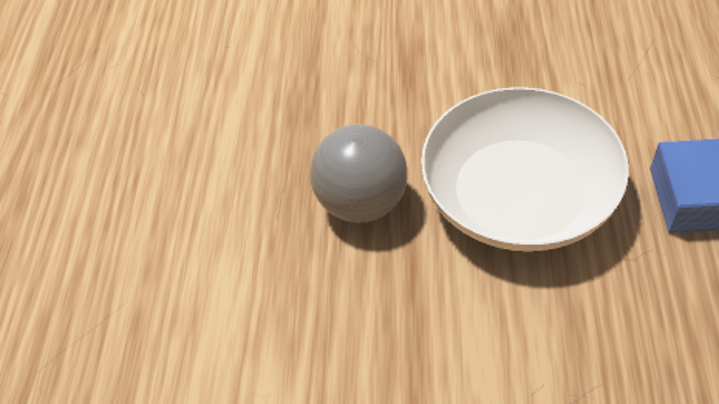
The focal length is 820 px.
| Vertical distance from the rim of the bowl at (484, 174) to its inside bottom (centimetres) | 2 |
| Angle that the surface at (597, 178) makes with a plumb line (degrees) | 51 |
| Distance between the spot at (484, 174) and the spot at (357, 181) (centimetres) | 6 |
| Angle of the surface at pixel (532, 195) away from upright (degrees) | 90 |
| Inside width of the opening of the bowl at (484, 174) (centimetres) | 8 |
